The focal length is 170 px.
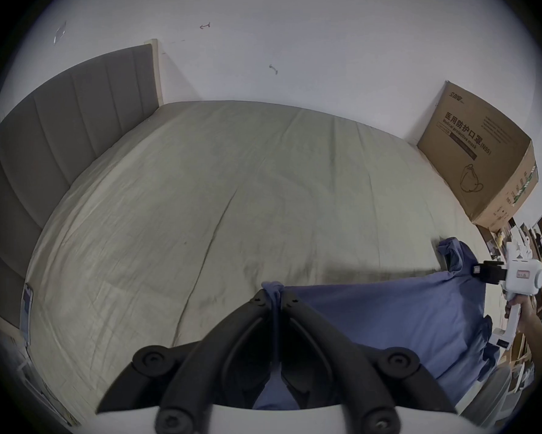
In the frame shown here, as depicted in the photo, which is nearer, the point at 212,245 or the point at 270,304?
the point at 270,304

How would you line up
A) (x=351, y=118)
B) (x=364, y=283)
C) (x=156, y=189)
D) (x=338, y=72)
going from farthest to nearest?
(x=351, y=118) > (x=338, y=72) > (x=156, y=189) > (x=364, y=283)

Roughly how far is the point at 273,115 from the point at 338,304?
643mm

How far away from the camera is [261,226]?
272mm

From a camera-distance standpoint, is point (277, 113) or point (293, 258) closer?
point (293, 258)

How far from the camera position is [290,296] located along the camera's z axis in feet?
0.308

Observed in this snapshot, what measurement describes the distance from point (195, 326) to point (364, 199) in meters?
0.384

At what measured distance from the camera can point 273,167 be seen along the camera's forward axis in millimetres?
371

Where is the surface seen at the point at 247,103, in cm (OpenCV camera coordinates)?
(-10.9, -50.7, 66.9)

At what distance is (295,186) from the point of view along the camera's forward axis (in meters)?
0.339

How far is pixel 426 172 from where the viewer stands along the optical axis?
0.525m

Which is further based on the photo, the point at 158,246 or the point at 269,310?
the point at 158,246

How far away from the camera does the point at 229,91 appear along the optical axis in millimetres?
684

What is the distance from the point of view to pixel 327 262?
244 mm

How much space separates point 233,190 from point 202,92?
28.91 inches

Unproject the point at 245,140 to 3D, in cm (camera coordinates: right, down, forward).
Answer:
(-6.9, -20.7, 43.9)

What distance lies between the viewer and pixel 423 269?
24.6 cm

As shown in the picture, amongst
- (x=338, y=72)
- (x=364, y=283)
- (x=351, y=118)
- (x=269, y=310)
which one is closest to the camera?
(x=269, y=310)

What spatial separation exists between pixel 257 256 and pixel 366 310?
16.8 centimetres

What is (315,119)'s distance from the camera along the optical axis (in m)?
0.626

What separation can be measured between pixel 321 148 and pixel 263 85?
1.635ft

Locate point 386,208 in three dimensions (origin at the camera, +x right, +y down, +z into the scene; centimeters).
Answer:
(26.1, -2.0, 33.6)

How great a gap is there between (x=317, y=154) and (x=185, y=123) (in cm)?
45.7
